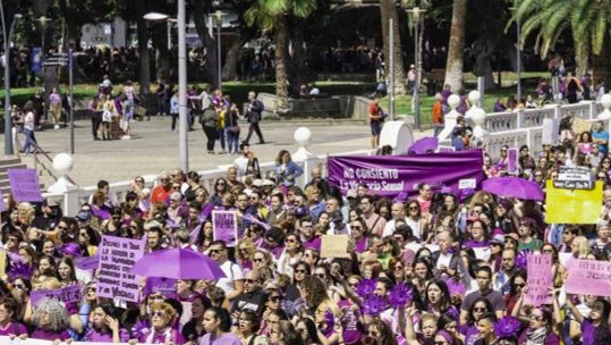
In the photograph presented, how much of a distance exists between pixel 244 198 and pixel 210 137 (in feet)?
62.9

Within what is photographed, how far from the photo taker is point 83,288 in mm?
16295

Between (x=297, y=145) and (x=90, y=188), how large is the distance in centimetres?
1484

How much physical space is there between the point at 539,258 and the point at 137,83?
5142 cm

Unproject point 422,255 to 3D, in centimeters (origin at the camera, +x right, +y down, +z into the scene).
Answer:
(107, 76, 1599)

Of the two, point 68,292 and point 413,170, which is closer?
point 68,292

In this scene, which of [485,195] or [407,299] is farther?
[485,195]

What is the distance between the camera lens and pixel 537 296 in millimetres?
15012

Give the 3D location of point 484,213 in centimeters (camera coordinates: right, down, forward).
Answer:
(201, 46, 1959)

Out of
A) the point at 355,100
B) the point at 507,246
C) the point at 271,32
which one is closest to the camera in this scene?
the point at 507,246

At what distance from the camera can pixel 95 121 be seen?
4660cm

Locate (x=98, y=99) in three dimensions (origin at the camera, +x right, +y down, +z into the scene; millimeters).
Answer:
(-5566, -1961, 47430)

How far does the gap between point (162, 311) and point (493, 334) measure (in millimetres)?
2642

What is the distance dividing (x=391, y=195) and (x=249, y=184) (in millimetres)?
1885

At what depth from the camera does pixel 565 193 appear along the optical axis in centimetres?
1968

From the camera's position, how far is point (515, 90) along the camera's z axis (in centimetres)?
6047

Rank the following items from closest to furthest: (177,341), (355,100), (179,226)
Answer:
(177,341) → (179,226) → (355,100)

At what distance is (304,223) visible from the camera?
19.1 metres

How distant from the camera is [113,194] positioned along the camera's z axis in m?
27.0

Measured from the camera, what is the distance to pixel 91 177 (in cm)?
3688

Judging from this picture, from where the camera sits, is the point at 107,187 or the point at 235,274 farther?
the point at 107,187

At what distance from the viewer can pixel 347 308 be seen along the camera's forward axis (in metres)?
14.4

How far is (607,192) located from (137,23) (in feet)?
127
